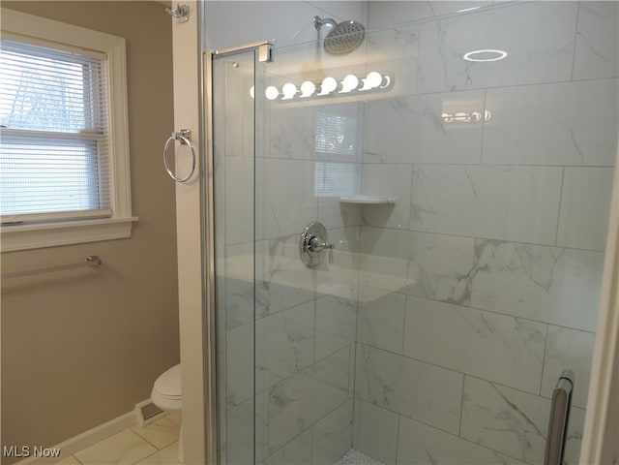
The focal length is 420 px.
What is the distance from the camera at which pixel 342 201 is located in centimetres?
200

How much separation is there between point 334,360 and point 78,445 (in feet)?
4.68

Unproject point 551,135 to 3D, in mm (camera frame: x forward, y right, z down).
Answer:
(1604, 917, -368)

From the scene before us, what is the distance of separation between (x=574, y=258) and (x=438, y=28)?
1.07 metres

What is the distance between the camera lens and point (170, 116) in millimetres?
2445

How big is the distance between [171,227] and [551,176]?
1.99 meters

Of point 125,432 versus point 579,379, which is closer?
point 579,379

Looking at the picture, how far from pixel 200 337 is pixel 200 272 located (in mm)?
252

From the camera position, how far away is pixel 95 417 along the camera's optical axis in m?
2.31

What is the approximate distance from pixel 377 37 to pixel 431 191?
739mm

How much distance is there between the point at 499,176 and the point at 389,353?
987 millimetres

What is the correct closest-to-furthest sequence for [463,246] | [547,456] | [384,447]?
[547,456] → [463,246] → [384,447]

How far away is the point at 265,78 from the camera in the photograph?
1555mm

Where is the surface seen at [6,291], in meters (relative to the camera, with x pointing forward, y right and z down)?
(1.92, -1.38, 0.27)

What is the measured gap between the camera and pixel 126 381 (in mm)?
2443

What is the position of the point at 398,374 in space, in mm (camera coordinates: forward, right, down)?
(2090, 442, 699)

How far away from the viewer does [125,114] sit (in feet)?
7.30

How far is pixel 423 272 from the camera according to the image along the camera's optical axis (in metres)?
1.96

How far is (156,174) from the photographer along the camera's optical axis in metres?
2.42

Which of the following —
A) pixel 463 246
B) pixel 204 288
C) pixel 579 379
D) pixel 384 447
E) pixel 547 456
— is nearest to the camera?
pixel 547 456

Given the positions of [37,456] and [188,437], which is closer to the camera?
[188,437]

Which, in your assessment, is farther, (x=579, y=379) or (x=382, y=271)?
(x=382, y=271)

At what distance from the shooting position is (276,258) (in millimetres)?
1732
